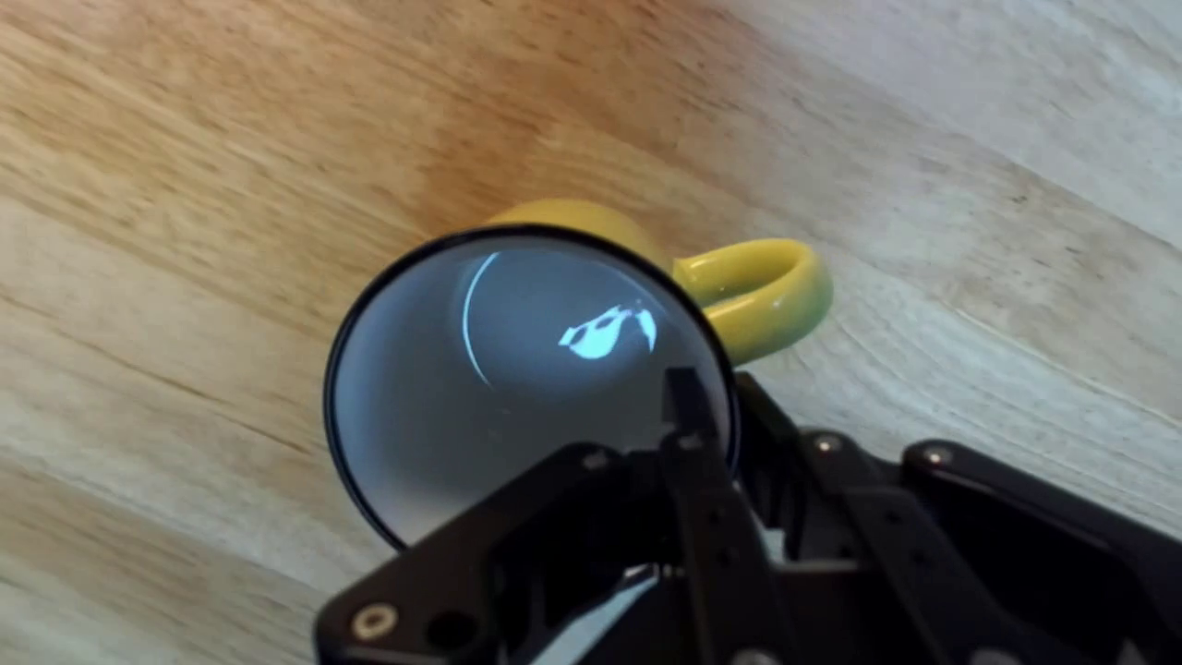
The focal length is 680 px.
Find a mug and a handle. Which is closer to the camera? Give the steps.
Mug: pixel (514, 335), depth ≈ 22.8 cm
Handle: pixel (744, 298), depth ≈ 17.5 cm
Depths: 17.5 < 22.8
Closer to the camera: handle
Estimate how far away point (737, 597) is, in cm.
8.0
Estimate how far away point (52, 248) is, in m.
0.24
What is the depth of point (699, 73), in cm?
22.5
